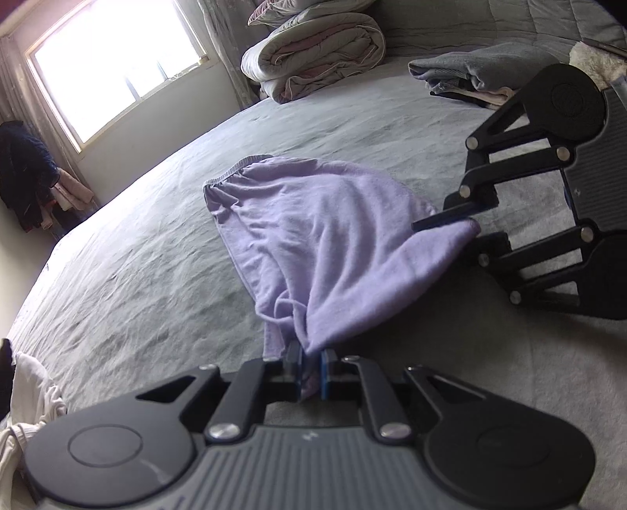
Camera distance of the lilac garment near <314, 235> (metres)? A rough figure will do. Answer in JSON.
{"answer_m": 0.23}

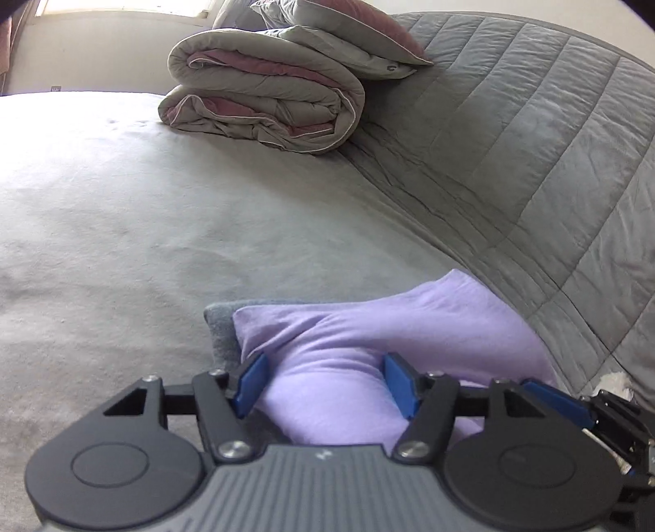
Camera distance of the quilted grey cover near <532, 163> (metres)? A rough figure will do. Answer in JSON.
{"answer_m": 0.43}

